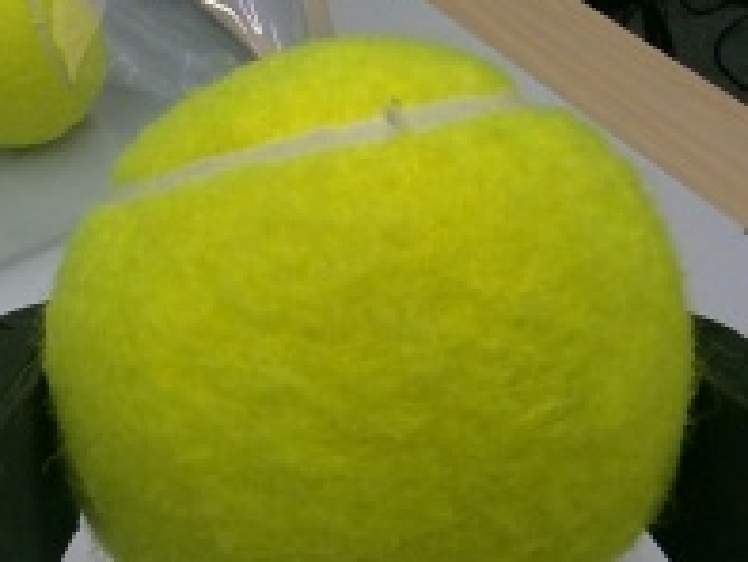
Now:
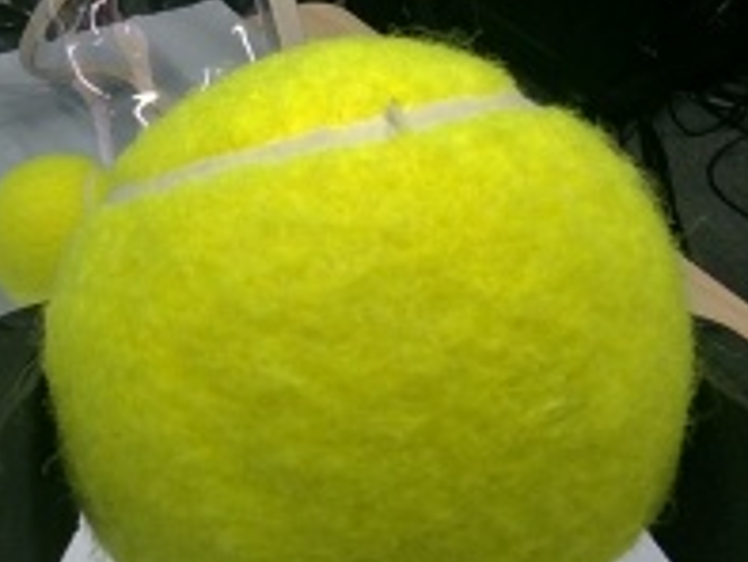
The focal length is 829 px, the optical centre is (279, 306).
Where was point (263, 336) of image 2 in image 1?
moved
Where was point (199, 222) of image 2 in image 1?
moved
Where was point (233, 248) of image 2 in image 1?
moved
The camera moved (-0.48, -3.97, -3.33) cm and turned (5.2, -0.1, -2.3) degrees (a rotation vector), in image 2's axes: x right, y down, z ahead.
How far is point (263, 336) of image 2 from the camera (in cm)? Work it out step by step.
In image 1: it moved, so can't triangulate
Estimated depth ≈ 6.4 cm
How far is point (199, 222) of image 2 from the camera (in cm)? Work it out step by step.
In image 1: it moved, so can't triangulate
Estimated depth ≈ 6.7 cm
